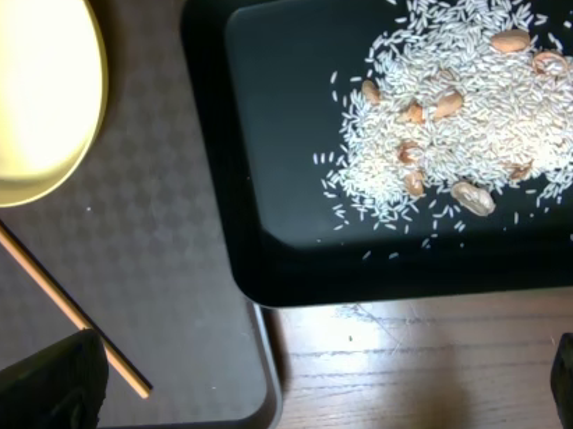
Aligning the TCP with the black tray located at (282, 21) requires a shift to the left.
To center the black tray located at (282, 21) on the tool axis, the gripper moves 26 millimetres to the left and 59 millimetres up.
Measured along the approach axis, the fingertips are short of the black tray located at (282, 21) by 214 millimetres.
